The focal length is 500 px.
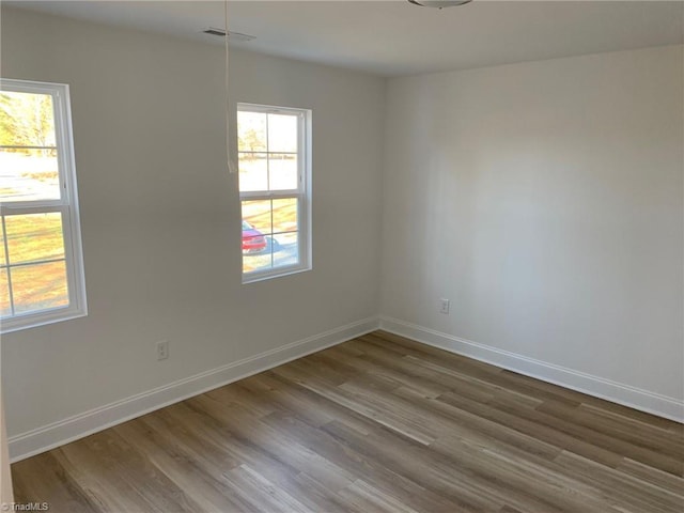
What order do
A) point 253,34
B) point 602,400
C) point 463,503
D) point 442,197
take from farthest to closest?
point 442,197, point 602,400, point 253,34, point 463,503

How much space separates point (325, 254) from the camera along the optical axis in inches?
165

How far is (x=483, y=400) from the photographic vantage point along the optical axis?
3430 mm

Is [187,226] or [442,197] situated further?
[442,197]

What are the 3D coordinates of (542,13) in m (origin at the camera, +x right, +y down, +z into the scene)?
(0.94, -1.14, 2.33)

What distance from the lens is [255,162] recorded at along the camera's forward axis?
3.63 m

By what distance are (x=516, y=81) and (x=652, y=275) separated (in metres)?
1.62

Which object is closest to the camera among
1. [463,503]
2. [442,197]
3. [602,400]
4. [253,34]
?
[463,503]

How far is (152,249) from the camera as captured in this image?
3.07 metres

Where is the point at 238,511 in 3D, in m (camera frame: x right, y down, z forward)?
(-0.48, 1.20, 2.33)

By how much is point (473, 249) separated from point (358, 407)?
63.4 inches

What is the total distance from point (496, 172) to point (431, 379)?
165 cm

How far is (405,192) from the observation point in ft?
14.5

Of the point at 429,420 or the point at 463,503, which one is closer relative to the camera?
the point at 463,503

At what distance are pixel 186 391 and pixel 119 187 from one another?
1.44 meters

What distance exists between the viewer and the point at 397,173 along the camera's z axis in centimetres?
446

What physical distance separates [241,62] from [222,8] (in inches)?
41.2

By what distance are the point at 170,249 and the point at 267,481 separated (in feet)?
4.98

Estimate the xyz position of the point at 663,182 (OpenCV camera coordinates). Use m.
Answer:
(1.99, -0.46, 3.07)

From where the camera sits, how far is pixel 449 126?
159 inches

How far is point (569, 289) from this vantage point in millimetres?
3541

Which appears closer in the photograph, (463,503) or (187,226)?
(463,503)

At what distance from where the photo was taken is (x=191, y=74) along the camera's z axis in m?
3.11
